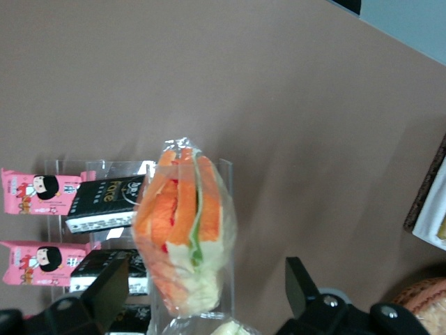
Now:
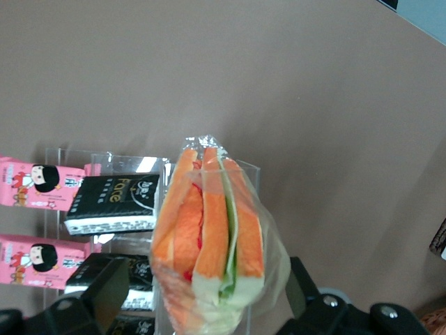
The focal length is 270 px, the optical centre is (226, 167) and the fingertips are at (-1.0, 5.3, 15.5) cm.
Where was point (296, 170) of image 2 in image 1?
[276, 165]
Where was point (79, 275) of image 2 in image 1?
[81, 268]
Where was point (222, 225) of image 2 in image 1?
[191, 207]
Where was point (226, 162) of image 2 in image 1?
[200, 159]
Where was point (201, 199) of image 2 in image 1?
[176, 190]
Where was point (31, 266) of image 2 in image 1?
[39, 267]
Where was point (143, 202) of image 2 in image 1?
[133, 199]
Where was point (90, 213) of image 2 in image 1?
[88, 212]
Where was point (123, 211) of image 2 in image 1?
[116, 209]
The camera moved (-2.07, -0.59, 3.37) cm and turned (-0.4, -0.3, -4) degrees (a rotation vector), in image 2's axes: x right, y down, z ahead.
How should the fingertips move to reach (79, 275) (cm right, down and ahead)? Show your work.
Same point in image 1: (81, 268)
Lens distortion: small
With the camera's turn undone = (81, 268) rotated by (0.4, 0.3, 4) degrees = (77, 255)
Shift in y = 255 - 275 = -20 px
Pixels from centre = 255 - 167 = 88 px
Depth = (focal length · move down - pixels from centre · move ahead) / shift = (270 · (-0.59) - 88 · 3.37) / (-20) = (-159.3 - 296.56) / (-20) = -455.86 / (-20) = 22.8 cm
Right of the camera ≈ -12.6 cm
Down from the camera ≈ 9.2 cm
From the fingertips = (right, down, depth) - fingertips = (-12.6, 9.2, 22.8) - (-1.0, 5.3, 15.5) = (-11.6, 3.9, 7.3) cm
Between the fingers? no
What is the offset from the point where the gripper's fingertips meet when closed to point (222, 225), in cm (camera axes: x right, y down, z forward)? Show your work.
Same point in image 1: (191, 207)
Lens distortion: small
With the camera's turn undone = (191, 207) rotated by (0.4, 0.3, 4) degrees = (190, 203)
Shift in x = 190 - 222 = -32 px
Pixels from centre = 190 - 226 = -36 px
Depth = (focal length · move right - pixels from centre · move ahead) / shift = (270 · (-2.07) - (-36) · 3.37) / (-32) = (-558.9 - (-121.32)) / (-32) = -437.58 / (-32) = 13.7 cm
Right of the camera = (x - centre x) · depth / focal length = (222 - 226) · 13.7 / 270 = -0.2 cm
Down from the camera = (y - centre y) · depth / focal length = (225 - 167) · 13.7 / 270 = 2.9 cm
From the fingertips = (right, down, depth) - fingertips = (-0.2, 2.9, 13.7) - (-1.0, 5.3, 15.5) = (0.8, -2.4, -1.8) cm
Between the fingers? no
